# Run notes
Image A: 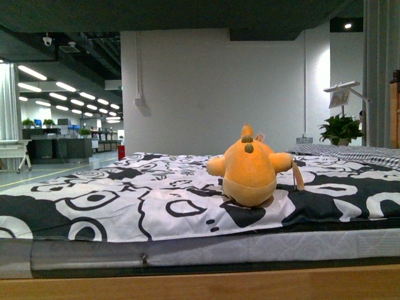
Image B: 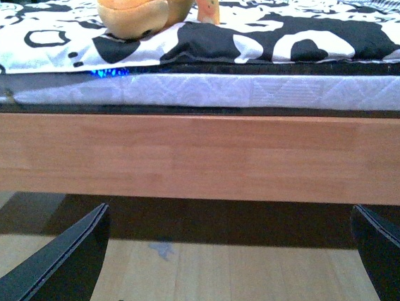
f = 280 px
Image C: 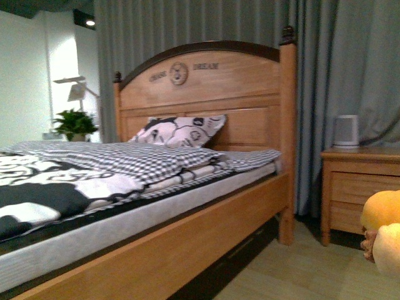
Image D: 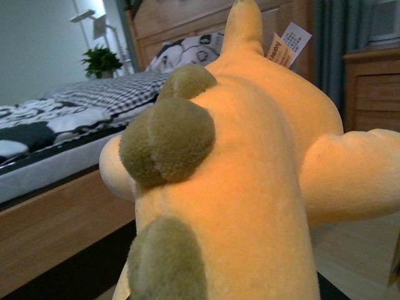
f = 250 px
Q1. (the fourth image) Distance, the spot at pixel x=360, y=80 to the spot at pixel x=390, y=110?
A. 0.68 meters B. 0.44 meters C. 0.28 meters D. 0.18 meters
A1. D

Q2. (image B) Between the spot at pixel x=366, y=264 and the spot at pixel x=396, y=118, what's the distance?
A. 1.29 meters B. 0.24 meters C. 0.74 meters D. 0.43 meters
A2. D

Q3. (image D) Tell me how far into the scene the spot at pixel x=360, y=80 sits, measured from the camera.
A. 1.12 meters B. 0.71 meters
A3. A

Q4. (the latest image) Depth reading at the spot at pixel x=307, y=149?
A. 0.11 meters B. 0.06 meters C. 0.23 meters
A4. A

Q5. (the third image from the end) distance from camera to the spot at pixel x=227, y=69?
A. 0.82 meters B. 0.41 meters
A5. B

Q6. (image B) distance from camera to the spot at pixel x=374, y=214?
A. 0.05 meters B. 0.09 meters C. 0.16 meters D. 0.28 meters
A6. B

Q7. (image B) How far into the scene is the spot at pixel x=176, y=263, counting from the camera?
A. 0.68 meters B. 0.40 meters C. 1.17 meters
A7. A

